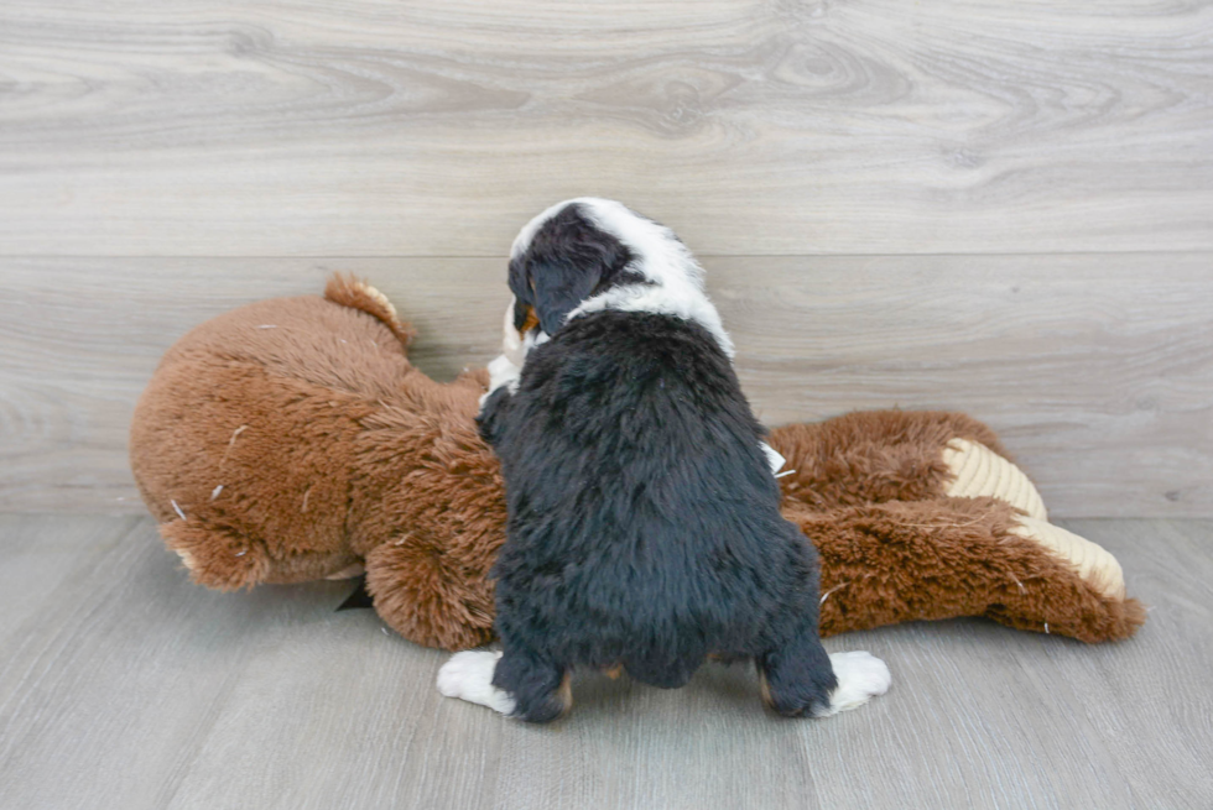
The image puts the brown teddy bear at 435,513 at a depth of 710 mm.
The black and white puppy at 639,487 is roughly 141 mm across.
Tip to tip, the brown teddy bear at 435,513 measures about 612 mm.
In camera coordinates, the black and white puppy at 639,487 has a depth of 605 mm.
